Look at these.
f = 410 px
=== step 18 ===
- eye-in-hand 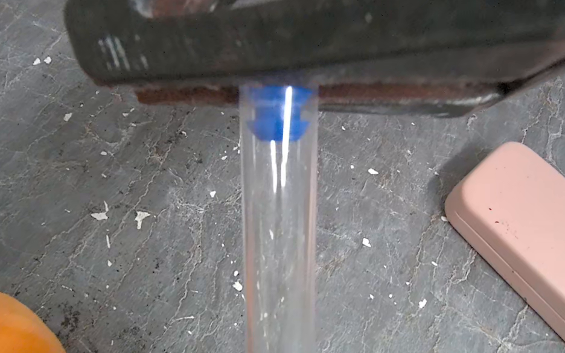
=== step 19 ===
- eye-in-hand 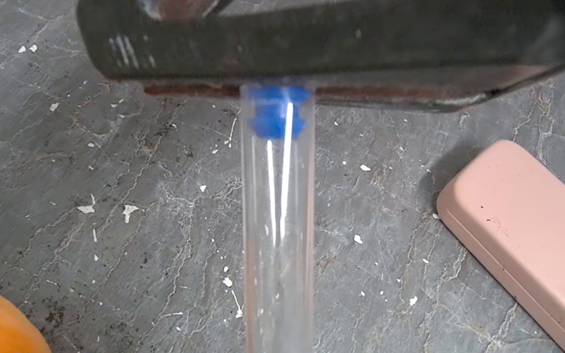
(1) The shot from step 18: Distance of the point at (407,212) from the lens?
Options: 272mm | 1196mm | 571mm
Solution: 272mm
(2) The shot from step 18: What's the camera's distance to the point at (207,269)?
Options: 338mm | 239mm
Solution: 239mm
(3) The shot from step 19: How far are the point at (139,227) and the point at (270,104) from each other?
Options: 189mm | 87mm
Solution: 189mm
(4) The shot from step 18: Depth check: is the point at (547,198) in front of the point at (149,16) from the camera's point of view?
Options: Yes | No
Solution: No
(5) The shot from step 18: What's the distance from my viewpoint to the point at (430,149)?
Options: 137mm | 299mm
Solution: 299mm
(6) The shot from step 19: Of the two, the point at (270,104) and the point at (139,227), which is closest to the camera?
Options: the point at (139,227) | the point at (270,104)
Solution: the point at (270,104)
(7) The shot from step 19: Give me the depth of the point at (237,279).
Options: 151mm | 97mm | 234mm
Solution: 234mm
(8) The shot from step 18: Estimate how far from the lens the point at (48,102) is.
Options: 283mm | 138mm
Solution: 283mm
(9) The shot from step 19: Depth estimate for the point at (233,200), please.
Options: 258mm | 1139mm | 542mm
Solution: 258mm
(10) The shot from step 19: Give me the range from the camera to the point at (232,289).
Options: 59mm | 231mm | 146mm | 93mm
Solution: 231mm
